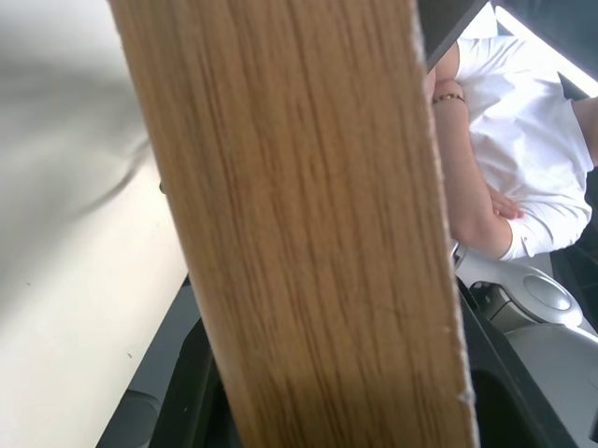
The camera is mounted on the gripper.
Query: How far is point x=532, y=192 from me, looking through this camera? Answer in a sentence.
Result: In camera coordinates, point x=532, y=192 has a depth of 80.5 cm.
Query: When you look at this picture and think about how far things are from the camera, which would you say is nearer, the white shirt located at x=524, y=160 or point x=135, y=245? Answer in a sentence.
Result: Out of the white shirt located at x=524, y=160 and point x=135, y=245, closest to the camera is point x=135, y=245.
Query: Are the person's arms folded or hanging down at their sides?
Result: Folded
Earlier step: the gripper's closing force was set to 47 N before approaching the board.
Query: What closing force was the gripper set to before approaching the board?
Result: 47 N
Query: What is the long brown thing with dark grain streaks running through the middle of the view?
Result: It looks like a piece of wood or a wood-grain board.
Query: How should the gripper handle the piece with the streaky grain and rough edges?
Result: Grip it firmly and evenly, avoiding the chipped edges.
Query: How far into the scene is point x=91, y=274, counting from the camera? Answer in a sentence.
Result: Measured from the camera, point x=91, y=274 is 19.0 cm away.
